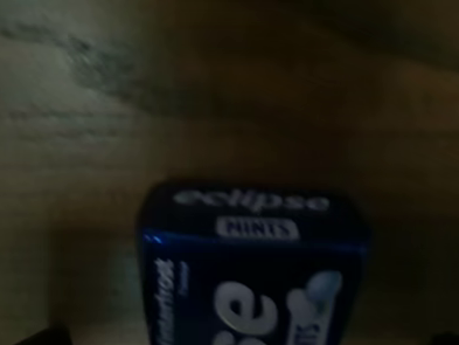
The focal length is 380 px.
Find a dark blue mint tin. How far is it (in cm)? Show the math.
Pixel: (254, 316)
Edges: (145, 301), (353, 301)
Size in the image = 353 - 145 = 208 px
Real size ≈ 3.6 cm
Depth = focal length · real size / size in the image = 380 · 3.6 / 208 = 6.6 cm
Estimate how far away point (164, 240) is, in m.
0.06
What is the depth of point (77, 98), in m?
0.07
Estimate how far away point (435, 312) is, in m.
0.10
